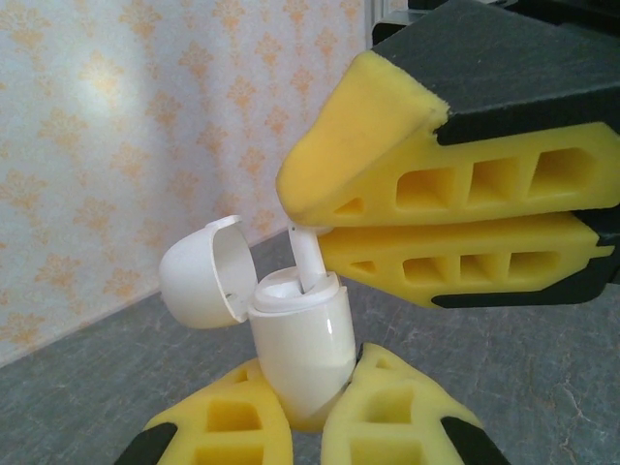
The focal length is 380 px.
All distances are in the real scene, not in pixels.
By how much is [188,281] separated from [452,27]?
7.1 centimetres

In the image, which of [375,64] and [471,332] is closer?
[375,64]

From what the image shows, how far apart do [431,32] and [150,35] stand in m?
0.58

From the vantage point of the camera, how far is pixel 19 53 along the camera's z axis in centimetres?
45.3

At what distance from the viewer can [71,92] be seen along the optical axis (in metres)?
0.50

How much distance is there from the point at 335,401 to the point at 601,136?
0.211 feet

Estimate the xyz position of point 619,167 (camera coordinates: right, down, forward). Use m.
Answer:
(0.054, -0.011, 0.065)

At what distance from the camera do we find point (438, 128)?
0.204 feet

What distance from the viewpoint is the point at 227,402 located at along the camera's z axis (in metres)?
0.07

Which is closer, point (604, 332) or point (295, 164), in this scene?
point (295, 164)

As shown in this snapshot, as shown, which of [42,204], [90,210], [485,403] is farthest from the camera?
[90,210]

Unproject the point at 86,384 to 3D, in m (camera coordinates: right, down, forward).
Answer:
(-0.278, 0.192, 0.481)

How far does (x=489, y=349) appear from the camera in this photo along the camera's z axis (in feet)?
1.55

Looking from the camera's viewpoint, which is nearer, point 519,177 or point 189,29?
point 519,177

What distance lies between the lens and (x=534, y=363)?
1.465 ft

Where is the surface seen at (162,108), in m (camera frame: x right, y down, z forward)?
(-0.219, -0.192, 0.581)

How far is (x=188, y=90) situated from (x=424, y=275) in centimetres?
59.8

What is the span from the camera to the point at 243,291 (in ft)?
0.31

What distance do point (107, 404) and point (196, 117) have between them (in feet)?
1.42

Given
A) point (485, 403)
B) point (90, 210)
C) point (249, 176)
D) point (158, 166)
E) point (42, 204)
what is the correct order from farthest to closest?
point (249, 176)
point (158, 166)
point (90, 210)
point (42, 204)
point (485, 403)

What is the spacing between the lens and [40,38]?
1.512 ft

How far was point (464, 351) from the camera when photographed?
474 millimetres

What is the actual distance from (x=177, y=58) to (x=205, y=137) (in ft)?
0.41
